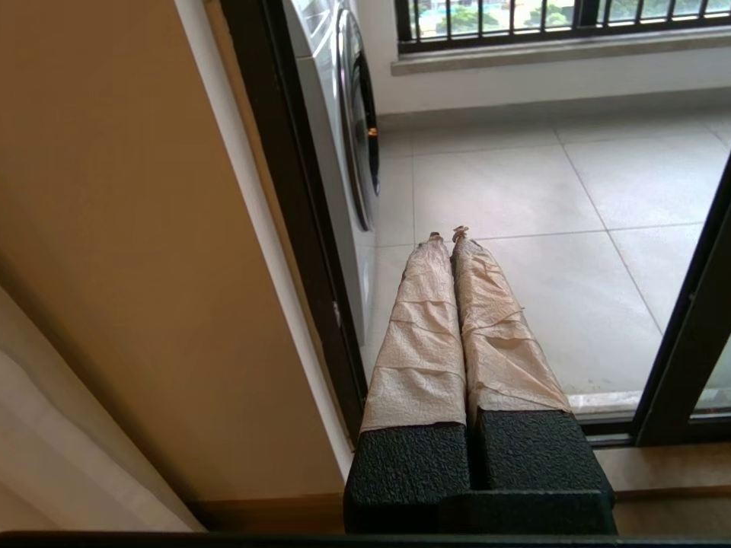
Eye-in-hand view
Q: Tell me the distance from the viewpoint to the point at <349, 127>. A rough figure will do.
A: The camera is 869 mm from the point at <349, 127>.
Q: The point at <34, 472> — depth? A rough figure will do.
A: Estimated at 496 mm.
Q: which is deeper the point at <342, 198> or the point at <231, 144>
A: It would be the point at <342, 198>.
Q: I'm trying to figure out how much farther back the point at <694, 195> is than the point at <566, 340>. Any idea? A rough figure will do.
A: by 292 mm
